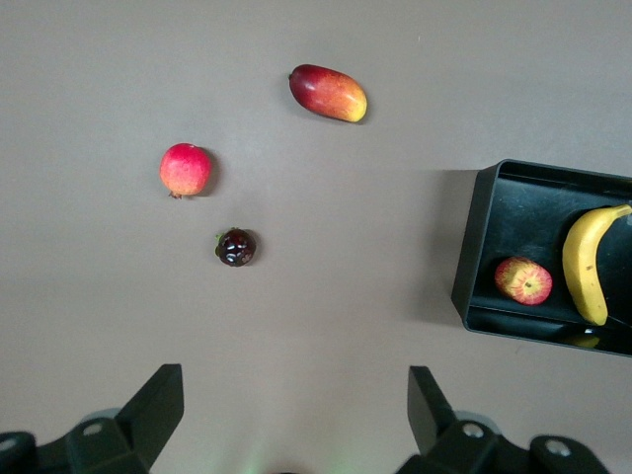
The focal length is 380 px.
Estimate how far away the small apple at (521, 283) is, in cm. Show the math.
Physical span ~ 6.1 cm
Opposite edges: (513, 298), (533, 262)
Span in the image = sqrt((533 - 513)**2 + (298 - 262)**2) = 41 px
Depth = focal length * physical span / span in the image = 380 * 6.1 / 41 = 56.5 cm
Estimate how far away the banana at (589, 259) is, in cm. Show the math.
Physical span ~ 16.3 cm
Opposite edges: (578, 310), (602, 208)
Span in the image = sqrt((602 - 578)**2 + (310 - 208)**2) = 105 px
Depth = focal length * physical span / span in the image = 380 * 16.3 / 105 = 59.0 cm
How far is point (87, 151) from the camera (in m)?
0.64
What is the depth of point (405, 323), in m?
0.65
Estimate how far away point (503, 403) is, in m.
0.66
